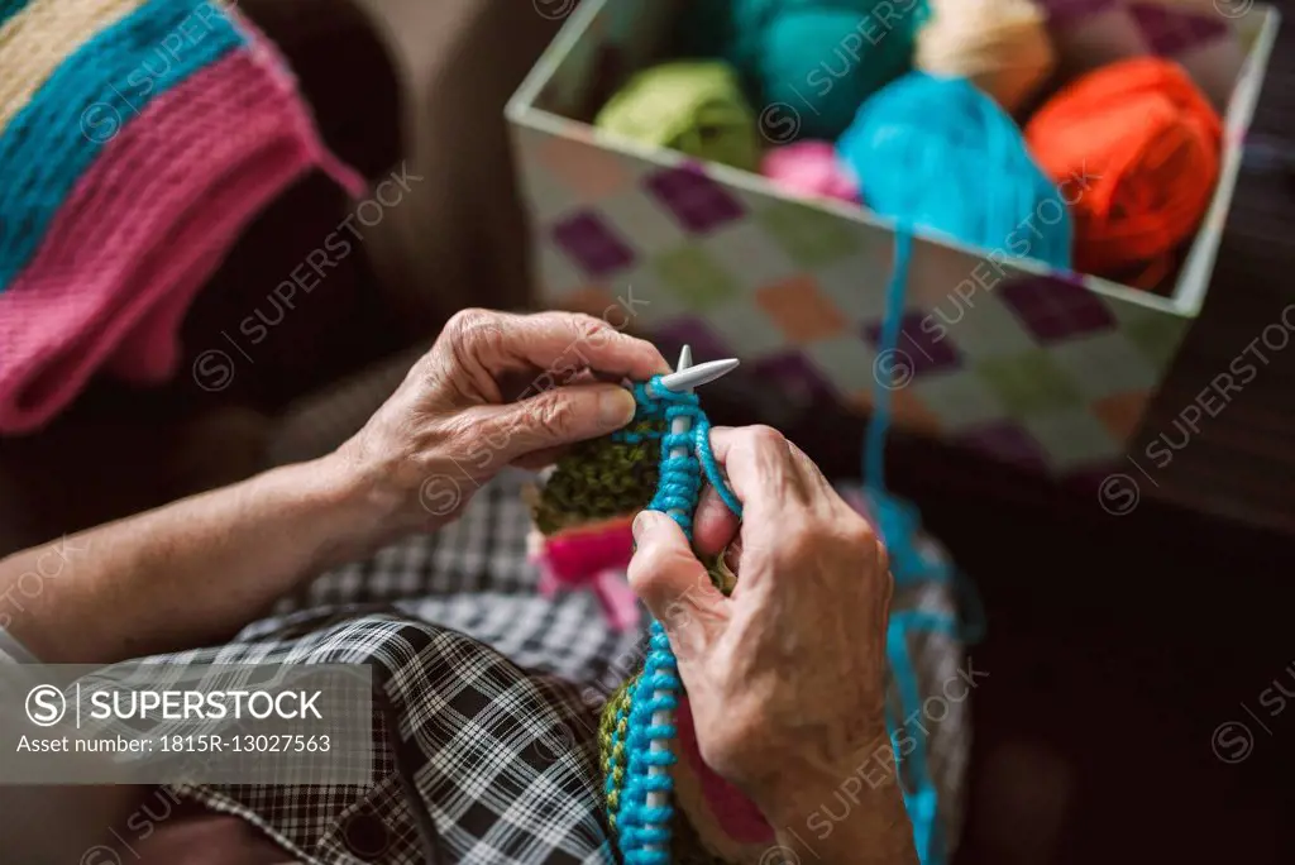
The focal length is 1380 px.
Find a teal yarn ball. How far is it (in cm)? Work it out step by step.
Position in the image: (956, 168)
Edge pixels: (860, 109), (1070, 244)
Size in the image = sqrt((1070 - 860)**2 + (244 - 109)**2) = 250 px
Actual size ~ 12.3 cm
Depth = focal length * actual size / size in the image = 1380 * 12.3 / 250 = 67.9 cm
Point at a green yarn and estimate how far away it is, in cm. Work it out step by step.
Position in the image: (688, 113)
Edge pixels: (612, 96), (756, 129)
Size in the image = sqrt((756 - 612)**2 + (129 - 96)**2) = 148 px
Actual size ~ 7.5 cm
Depth = focal length * actual size / size in the image = 1380 * 7.5 / 148 = 69.9 cm
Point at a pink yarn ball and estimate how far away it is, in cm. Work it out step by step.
Position in the image: (811, 171)
Edge pixels: (764, 157), (858, 185)
Size in the image = sqrt((858 - 764)**2 + (185 - 157)**2) = 98 px
Actual size ~ 5.0 cm
Depth = focal length * actual size / size in the image = 1380 * 5.0 / 98 = 70.4 cm
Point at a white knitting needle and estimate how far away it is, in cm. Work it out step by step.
Position in the image: (679, 428)
Edge pixels: (651, 804), (691, 349)
Size in the image = sqrt((691 - 651)**2 + (804 - 349)**2) = 457 px
Actual size ~ 14.9 cm
Depth = focal length * actual size / size in the image = 1380 * 14.9 / 457 = 45.0 cm
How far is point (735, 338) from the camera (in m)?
0.71
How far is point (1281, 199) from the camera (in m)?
0.71
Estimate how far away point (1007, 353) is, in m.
0.67
